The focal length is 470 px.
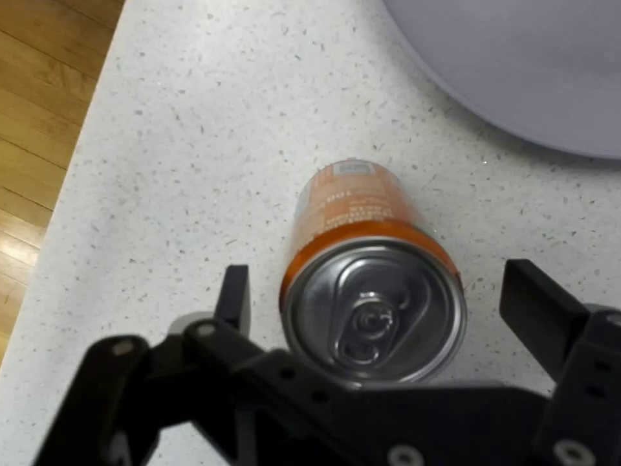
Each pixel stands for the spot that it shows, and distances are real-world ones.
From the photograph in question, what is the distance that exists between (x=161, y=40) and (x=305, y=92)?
67mm

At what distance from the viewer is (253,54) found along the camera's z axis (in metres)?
0.206

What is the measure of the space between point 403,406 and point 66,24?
1.160m

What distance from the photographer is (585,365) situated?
97 mm

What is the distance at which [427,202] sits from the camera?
0.744ft

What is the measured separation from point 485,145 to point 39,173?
1.151 meters

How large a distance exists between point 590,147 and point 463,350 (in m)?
0.114

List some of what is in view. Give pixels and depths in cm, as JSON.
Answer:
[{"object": "plate", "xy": [567, 65], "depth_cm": 20.2}, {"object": "can", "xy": [374, 311], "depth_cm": 13.3}]

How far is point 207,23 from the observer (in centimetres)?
20.3

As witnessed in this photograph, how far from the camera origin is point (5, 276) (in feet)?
3.901

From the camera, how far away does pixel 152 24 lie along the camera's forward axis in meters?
0.203

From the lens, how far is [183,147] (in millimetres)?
219

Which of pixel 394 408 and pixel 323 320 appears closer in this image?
pixel 394 408

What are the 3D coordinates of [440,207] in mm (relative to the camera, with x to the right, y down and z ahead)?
(61, -12, 227)

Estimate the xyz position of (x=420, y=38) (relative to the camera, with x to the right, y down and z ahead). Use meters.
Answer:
(0.045, -0.080, 0.198)

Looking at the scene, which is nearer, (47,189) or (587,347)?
(587,347)

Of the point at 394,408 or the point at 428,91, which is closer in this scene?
the point at 394,408

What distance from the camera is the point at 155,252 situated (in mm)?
234
